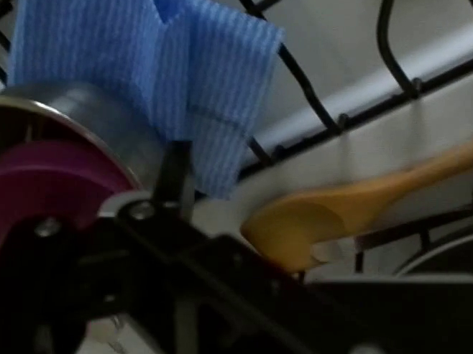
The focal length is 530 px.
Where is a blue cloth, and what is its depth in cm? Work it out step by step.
Location: (122, 33)
Opposite edges: (18, 9), (256, 117)
Size in the image = √((256 - 18)² + (117 - 9)²) = 261 px
True size ≈ 17.8 cm
Depth = focal length × true size / size in the image = 530 × 17.8 / 261 = 36.1 cm
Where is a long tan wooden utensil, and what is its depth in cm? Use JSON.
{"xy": [323, 214], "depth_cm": 41.2}
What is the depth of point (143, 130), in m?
0.351
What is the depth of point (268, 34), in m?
0.332
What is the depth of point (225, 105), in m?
0.366
